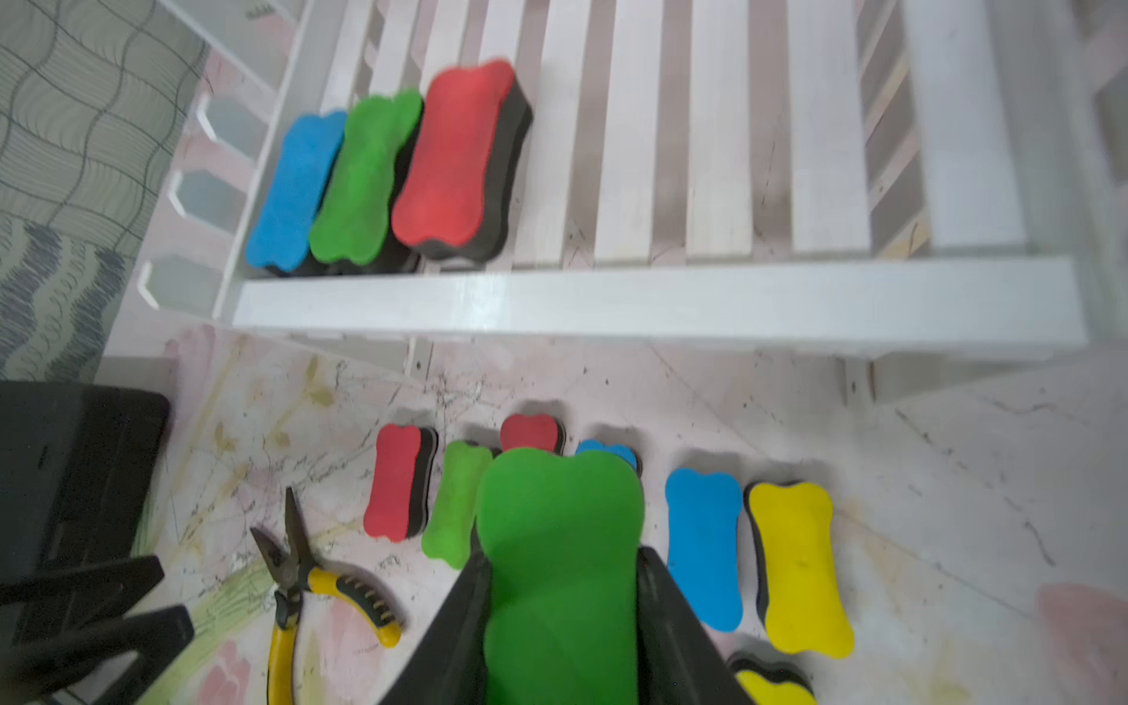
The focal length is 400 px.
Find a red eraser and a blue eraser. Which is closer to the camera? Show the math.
Red eraser: at (526, 432), depth ≈ 25.2 cm
Blue eraser: at (279, 238), depth ≈ 16.4 cm
Depths: 16.4 < 25.2
Closer to the camera: blue eraser
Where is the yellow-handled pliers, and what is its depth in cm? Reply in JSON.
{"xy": [299, 576], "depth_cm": 28.7}
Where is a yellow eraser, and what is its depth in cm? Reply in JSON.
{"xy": [801, 610], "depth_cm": 18.6}
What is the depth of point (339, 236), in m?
0.15
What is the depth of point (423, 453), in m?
0.28
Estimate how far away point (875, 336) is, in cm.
9.7
